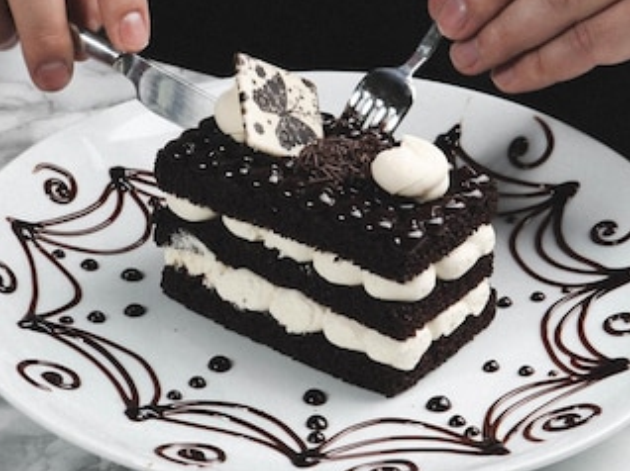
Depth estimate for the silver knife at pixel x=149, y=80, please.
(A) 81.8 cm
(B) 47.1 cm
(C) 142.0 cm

(A)

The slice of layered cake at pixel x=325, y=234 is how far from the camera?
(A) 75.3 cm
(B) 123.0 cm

(A)

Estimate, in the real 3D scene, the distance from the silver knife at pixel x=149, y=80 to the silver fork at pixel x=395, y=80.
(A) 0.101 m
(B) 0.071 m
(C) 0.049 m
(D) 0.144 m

(A)

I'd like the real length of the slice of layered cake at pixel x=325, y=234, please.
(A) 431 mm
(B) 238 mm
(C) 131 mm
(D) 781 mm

(C)

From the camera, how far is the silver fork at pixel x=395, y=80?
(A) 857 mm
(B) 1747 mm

(A)

